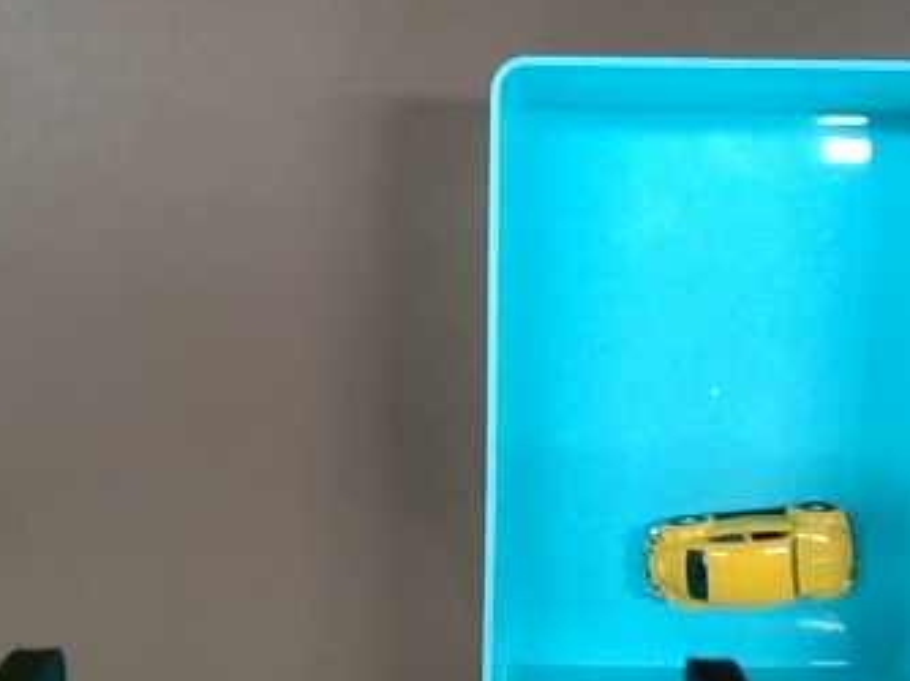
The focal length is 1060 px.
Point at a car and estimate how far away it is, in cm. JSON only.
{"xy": [750, 557], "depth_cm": 53.4}
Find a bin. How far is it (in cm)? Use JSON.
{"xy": [766, 85], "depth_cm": 48.0}
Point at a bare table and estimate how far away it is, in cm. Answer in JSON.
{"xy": [12, 186], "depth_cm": 55.3}
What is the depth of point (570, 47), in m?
0.55
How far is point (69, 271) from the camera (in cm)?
55.7
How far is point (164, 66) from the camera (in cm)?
54.8
